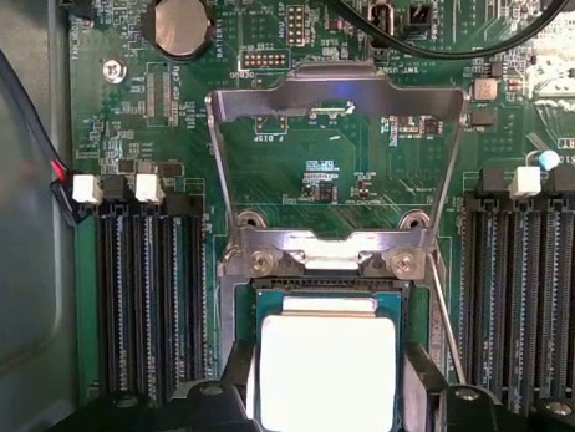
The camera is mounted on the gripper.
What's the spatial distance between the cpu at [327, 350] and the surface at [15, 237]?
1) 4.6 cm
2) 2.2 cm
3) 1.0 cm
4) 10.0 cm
4) 10.0 cm
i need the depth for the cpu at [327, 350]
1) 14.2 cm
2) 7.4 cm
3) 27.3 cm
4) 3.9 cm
1) 14.2 cm
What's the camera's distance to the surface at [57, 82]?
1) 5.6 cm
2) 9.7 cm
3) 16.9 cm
3) 16.9 cm
